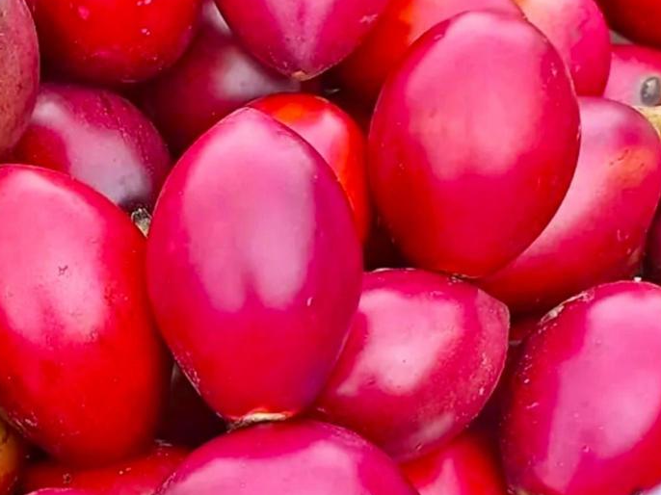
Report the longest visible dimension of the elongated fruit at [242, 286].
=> The span of the elongated fruit at [242, 286] along its longest direction is 0.063 metres.
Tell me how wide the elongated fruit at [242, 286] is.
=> From the image, the width of the elongated fruit at [242, 286] is estimated at 0.043 metres.
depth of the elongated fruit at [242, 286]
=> The camera's distance to the elongated fruit at [242, 286] comes out to 0.409 metres.
